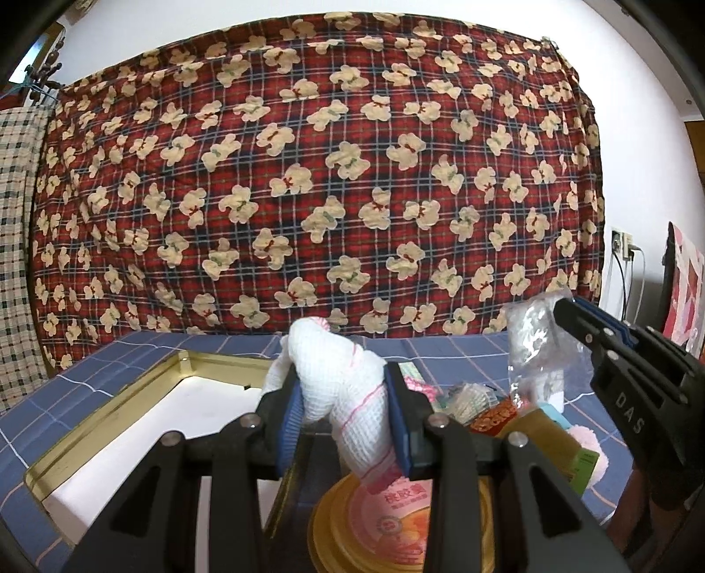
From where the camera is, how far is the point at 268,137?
1.348 feet

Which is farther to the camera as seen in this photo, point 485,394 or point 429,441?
point 485,394

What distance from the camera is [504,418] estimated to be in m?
0.198

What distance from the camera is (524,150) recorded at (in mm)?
451

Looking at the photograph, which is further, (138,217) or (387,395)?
(138,217)

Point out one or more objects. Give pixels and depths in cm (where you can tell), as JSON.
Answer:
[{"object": "round yellow tin", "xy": [397, 529], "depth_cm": 10.1}, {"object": "red teddy-print blanket", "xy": [317, 185], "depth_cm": 43.5}, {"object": "gold-rimmed tray", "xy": [106, 428]}, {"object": "white waffle-knit cloth", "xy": [344, 388], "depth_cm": 10.2}, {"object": "red packet", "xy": [494, 412], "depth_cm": 21.6}]

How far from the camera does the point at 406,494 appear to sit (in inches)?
4.92

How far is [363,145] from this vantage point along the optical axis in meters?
0.421

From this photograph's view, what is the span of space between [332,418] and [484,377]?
0.343 m

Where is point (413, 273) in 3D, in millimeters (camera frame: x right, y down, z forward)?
(131, -53, 500)

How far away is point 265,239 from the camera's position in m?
0.456

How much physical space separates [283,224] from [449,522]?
18.35 inches

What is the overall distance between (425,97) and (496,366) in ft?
1.716

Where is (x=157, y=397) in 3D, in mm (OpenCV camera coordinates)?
(-226, 116, 252)

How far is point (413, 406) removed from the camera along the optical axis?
0.084m

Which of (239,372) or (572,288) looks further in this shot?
(572,288)

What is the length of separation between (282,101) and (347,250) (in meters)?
0.334

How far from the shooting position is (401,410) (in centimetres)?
8.2
